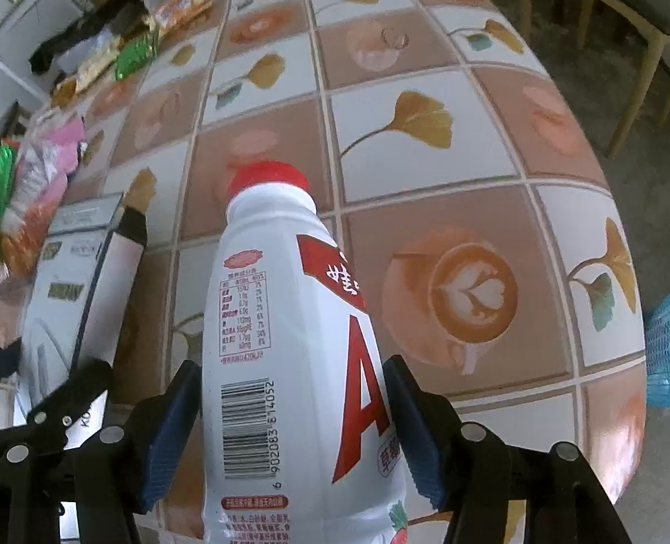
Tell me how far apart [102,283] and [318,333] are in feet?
0.436

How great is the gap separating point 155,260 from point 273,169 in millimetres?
107

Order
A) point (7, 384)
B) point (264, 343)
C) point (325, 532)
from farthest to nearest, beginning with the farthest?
1. point (7, 384)
2. point (264, 343)
3. point (325, 532)

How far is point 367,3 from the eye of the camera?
0.832 ft

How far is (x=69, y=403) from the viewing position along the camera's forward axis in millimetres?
117

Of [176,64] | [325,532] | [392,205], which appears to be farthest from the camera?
[176,64]

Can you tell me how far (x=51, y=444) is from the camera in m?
0.095

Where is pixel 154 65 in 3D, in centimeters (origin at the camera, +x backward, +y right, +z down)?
(-31.0, -19.9, -24.4)

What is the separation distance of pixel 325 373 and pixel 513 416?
9.0cm

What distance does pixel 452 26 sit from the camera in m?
0.217

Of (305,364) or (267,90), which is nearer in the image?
(305,364)

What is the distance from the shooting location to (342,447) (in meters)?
0.080

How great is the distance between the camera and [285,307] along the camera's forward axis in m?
0.096

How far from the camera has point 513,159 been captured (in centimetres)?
16.4

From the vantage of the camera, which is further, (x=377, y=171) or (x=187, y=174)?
(x=187, y=174)

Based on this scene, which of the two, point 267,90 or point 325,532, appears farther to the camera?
point 267,90

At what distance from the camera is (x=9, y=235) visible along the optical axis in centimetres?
20.6

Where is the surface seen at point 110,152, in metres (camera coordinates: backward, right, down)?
(-0.261, -0.205, -0.114)

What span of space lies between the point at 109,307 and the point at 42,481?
0.123 m

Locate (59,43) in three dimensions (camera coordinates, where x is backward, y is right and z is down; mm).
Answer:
(-779, -995, -895)

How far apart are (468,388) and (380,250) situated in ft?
0.243

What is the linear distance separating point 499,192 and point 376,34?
17.2 cm

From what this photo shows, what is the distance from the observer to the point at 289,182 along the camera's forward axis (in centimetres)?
13.8
